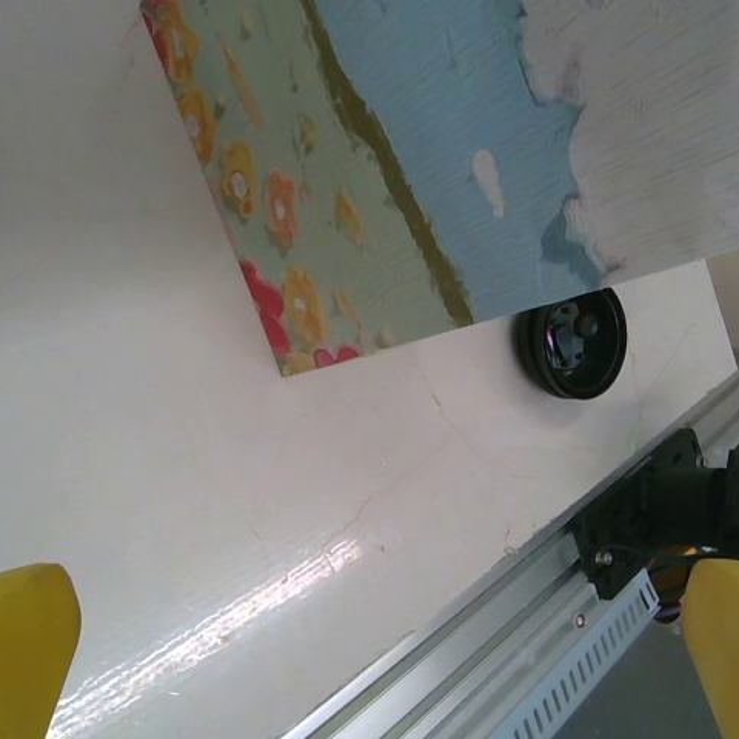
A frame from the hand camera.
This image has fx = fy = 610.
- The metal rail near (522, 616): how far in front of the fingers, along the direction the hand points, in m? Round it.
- 0.23m.
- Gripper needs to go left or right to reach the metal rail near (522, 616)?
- Right.
